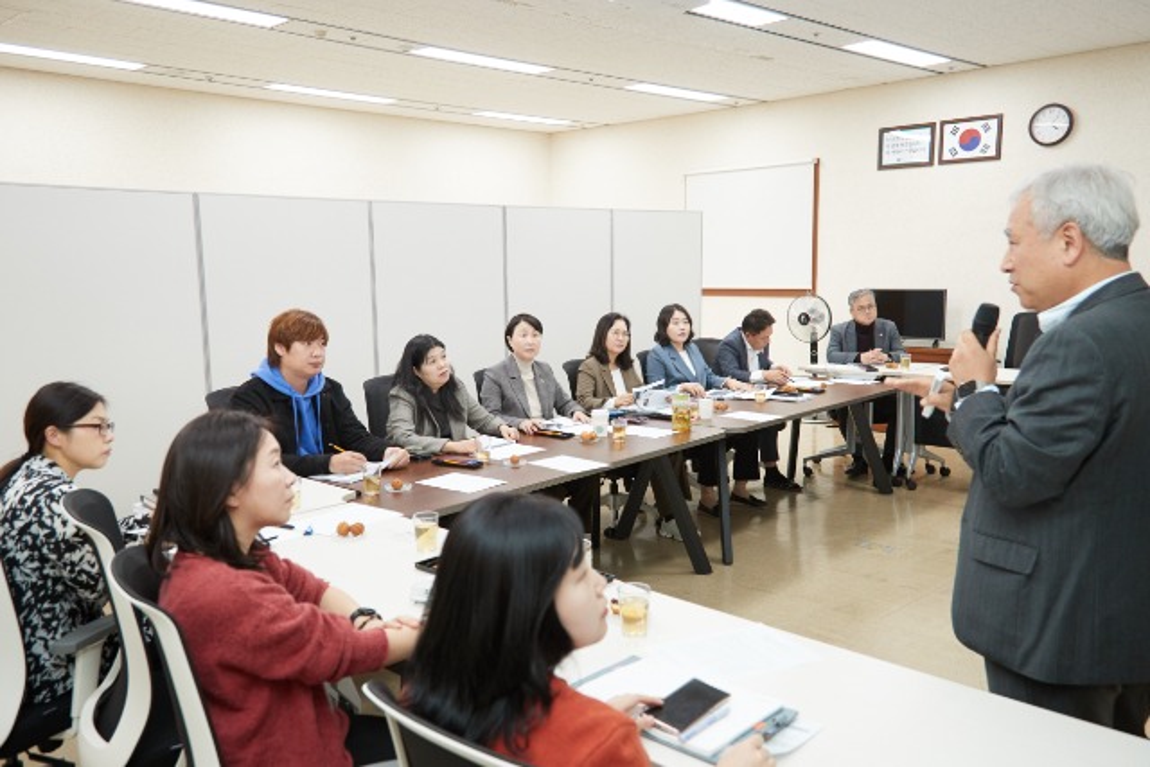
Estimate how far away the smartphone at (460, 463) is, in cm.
360.8
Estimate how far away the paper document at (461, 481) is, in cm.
331.1
